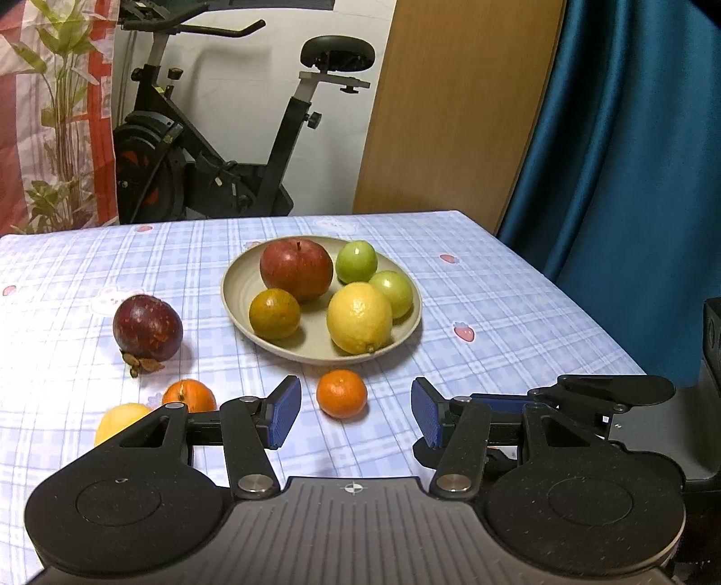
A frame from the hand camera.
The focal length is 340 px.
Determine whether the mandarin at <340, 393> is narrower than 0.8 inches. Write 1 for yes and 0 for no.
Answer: 0
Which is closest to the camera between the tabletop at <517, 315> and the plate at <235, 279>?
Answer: plate
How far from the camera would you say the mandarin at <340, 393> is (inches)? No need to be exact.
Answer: 9
